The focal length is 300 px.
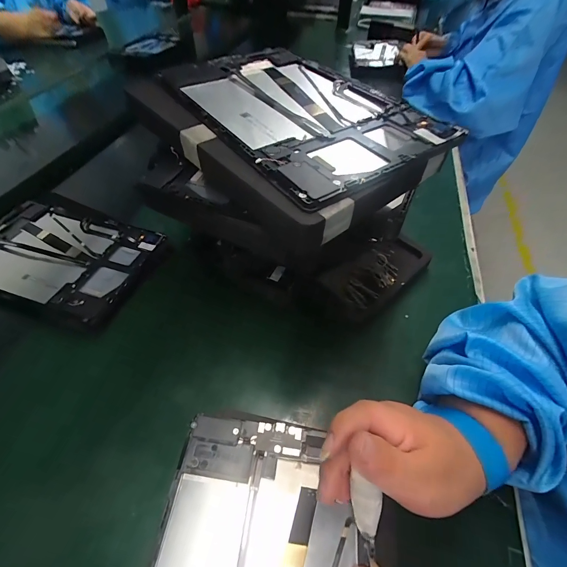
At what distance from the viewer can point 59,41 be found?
95.5 centimetres

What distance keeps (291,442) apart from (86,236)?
0.374m

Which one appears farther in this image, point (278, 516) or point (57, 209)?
point (57, 209)

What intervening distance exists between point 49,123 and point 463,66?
4.740ft

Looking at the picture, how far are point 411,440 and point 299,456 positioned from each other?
97 millimetres

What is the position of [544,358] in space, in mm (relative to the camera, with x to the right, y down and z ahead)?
(183, 53, 211)

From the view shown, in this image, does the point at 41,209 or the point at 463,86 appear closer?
the point at 41,209

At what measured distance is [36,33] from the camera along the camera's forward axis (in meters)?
0.934

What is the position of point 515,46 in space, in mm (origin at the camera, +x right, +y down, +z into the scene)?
(460, -469, 596)

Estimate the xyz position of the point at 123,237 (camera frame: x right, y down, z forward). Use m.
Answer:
(-0.215, -0.062, 0.404)

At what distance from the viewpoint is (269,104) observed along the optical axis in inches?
9.93

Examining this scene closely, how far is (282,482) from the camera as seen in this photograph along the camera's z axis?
0.230 metres

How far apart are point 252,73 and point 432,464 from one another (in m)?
0.353

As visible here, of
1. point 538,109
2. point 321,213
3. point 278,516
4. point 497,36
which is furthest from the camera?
point 538,109

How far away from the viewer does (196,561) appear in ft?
0.666

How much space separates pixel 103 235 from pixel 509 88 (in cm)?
79.6

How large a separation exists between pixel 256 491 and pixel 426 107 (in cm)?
79.0

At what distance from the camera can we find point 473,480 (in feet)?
0.610

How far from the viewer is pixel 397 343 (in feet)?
1.087

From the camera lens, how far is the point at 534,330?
0.232 m

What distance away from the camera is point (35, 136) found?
88.0 centimetres

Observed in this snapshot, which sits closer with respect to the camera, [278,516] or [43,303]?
[278,516]

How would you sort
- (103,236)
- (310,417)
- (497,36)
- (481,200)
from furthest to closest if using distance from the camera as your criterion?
(481,200) → (497,36) → (103,236) → (310,417)
